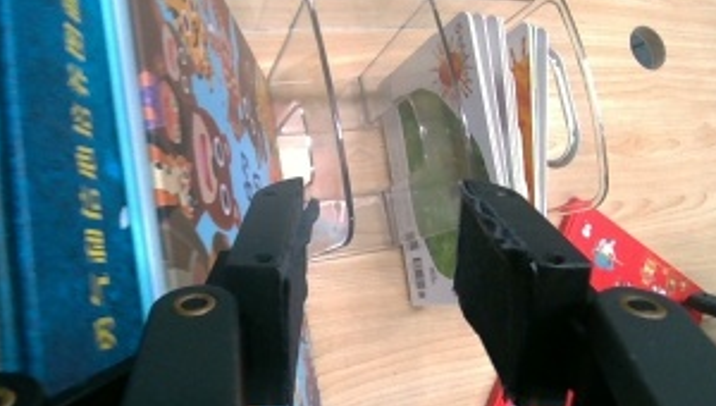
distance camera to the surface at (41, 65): 10.0cm.
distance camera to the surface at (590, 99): 32.1cm.
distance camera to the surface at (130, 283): 11.3cm.
